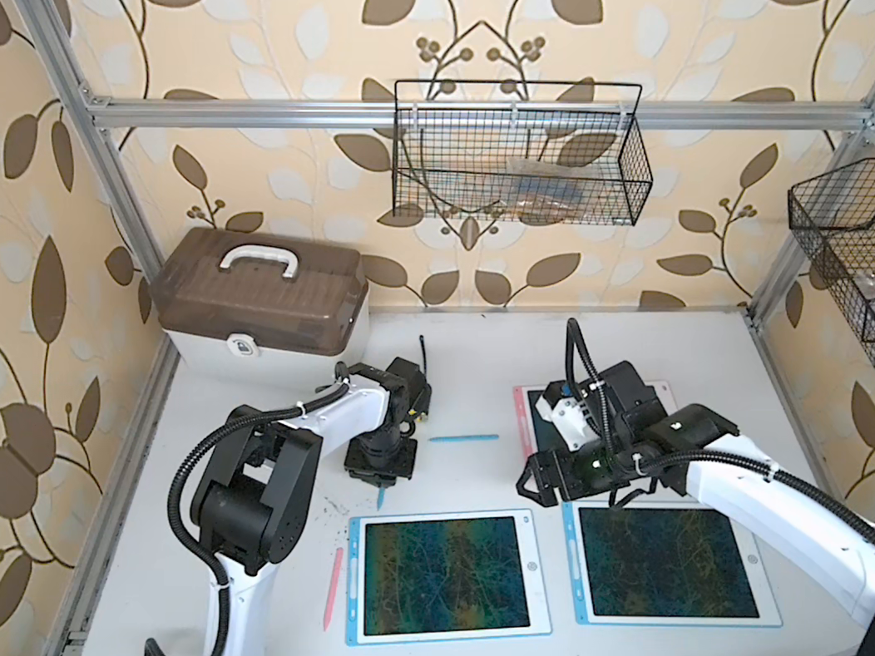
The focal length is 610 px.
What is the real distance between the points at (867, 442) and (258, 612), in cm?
95.2
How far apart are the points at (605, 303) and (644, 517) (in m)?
0.479
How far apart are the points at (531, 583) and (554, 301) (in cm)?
59.1
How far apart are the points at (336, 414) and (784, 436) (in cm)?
82.4
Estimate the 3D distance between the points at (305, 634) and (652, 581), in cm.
50.5
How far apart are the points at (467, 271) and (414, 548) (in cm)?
54.6
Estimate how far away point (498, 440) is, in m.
1.049
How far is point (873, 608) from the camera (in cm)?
43.9
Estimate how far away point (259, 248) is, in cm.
103.1
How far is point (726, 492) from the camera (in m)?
0.539
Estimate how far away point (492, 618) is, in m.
0.854
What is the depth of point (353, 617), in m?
0.861
